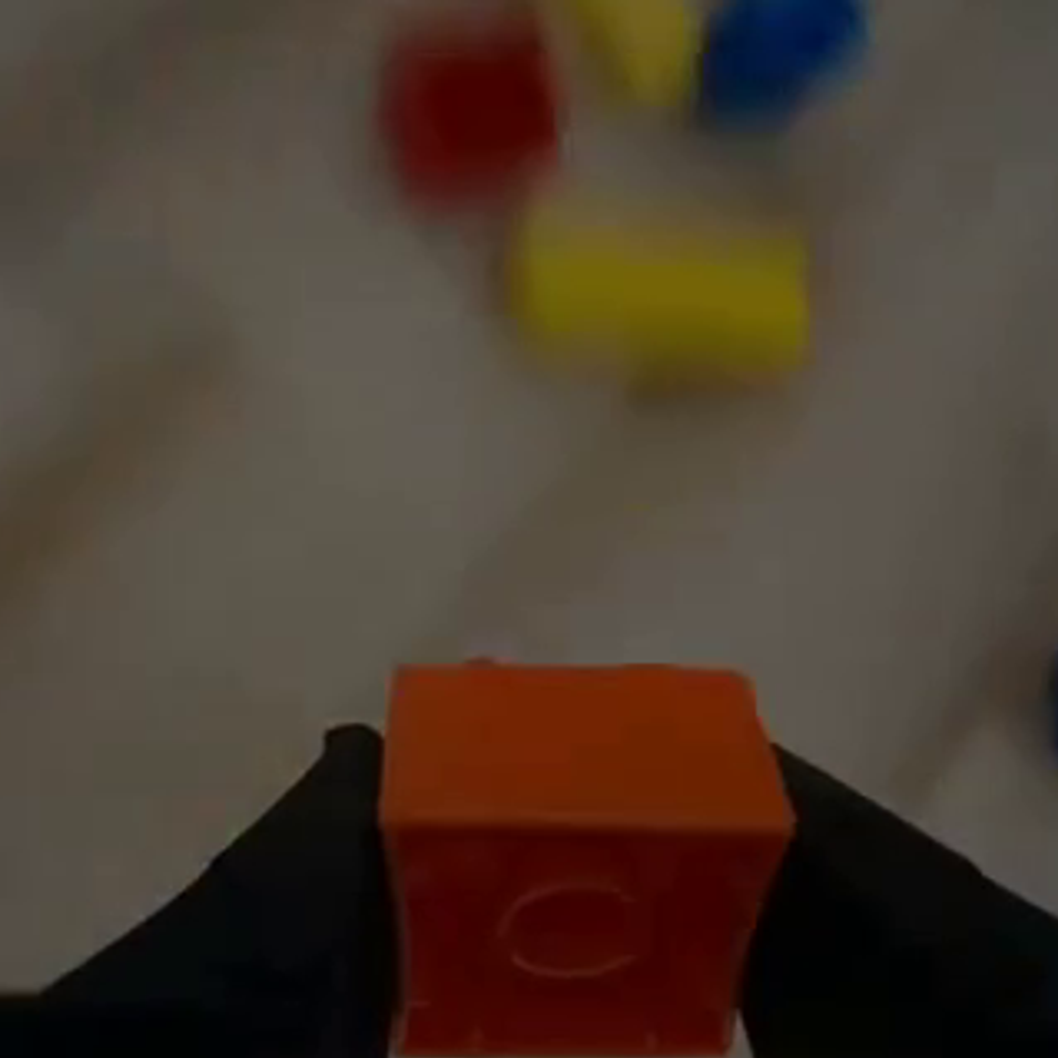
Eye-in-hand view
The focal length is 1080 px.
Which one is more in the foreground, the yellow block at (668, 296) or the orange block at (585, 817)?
orange block
